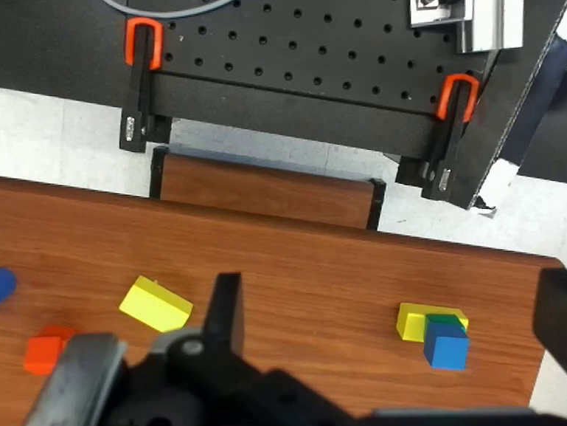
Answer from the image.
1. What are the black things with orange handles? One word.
Clamps
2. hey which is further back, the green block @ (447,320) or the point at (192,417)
The green block @ (447,320), I'd say.
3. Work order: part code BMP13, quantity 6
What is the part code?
The part code is BMP13.
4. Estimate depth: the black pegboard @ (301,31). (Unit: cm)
Estimated at 47.5 centimeters.
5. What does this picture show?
A robot gripper's view looks down on a brown wooden table with colored blocks, next to a black perforated table with orange-handled clamps.
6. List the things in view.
Colored blocks, a brown wooden table, a black perforated table, two clamps, a cable, a metal bracket and part of a gripper.
